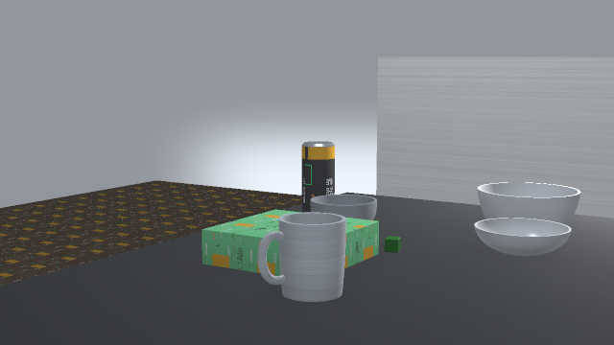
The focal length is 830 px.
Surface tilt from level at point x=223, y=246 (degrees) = 90°
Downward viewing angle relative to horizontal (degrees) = 8°
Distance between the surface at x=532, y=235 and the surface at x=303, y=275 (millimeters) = 441 millimetres
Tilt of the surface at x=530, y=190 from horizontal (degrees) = 79°
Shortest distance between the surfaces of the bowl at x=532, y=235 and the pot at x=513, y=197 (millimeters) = 19 millimetres
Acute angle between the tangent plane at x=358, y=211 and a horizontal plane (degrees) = 86°
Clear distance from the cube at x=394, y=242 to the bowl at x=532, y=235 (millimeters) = 104 millimetres
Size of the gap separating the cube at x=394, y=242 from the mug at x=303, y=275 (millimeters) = 194 millimetres
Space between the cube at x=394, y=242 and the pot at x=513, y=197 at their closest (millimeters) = 184 millimetres
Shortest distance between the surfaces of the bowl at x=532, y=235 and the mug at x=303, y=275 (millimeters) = 260 millimetres
